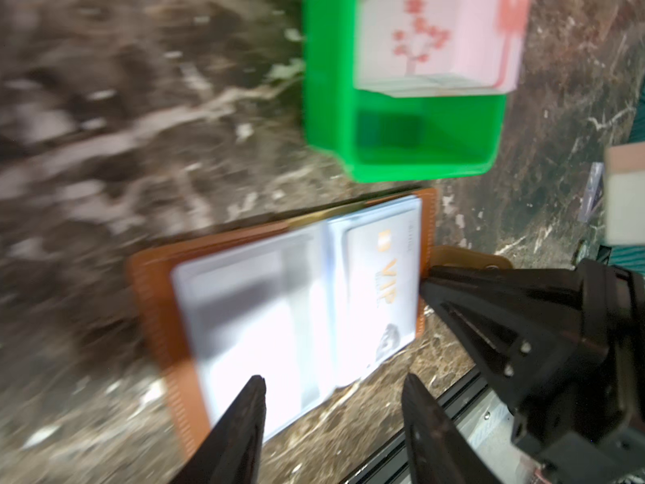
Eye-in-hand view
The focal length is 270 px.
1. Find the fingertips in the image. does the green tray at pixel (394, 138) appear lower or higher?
higher
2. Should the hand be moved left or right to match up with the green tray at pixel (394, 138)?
right
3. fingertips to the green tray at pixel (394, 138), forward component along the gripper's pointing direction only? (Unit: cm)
9.1cm
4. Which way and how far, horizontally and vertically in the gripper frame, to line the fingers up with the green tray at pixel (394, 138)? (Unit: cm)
3.6cm right; 6.5cm up
